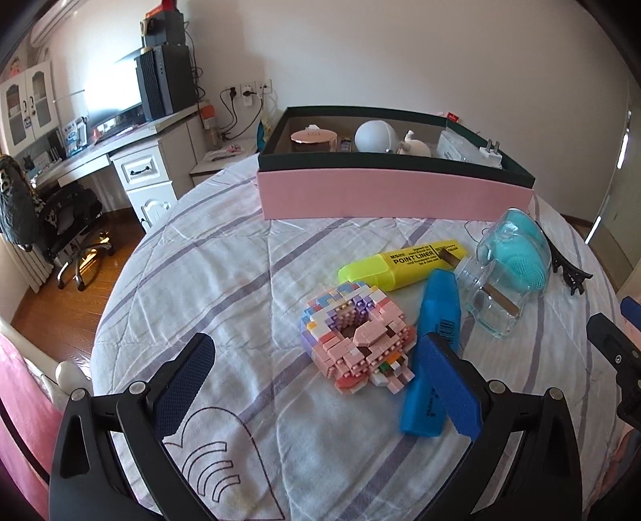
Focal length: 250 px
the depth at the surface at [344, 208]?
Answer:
20.5 centimetres
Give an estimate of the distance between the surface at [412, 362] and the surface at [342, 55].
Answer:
137.6 centimetres
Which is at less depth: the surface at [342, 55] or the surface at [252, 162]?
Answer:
the surface at [252, 162]
